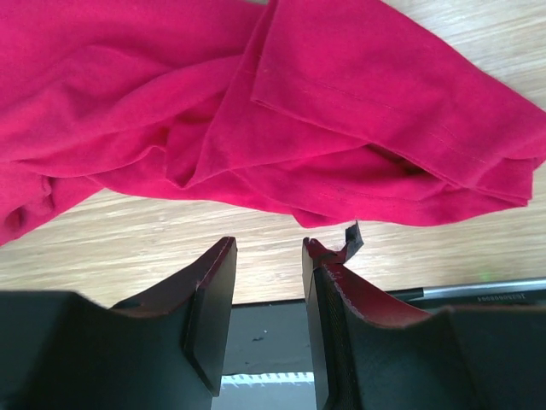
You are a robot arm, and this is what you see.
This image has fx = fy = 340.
Question: So which is further, the bunched cloth located at <256, 110> or the surface at <66, 166>?
(A) the surface at <66, 166>
(B) the bunched cloth located at <256, 110>
Answer: A

Question: Tell me how far into the scene the surface at <313, 196> sits, measured from the camera.
(A) 20.6cm
(B) 29.5cm
Answer: A

Question: Calculate the distance from the surface at <241, 78> to the bunched cloth located at <256, 110>.
(A) 4.6cm
(B) 1.8cm
(C) 2.9cm
(D) 7.4cm
Answer: B

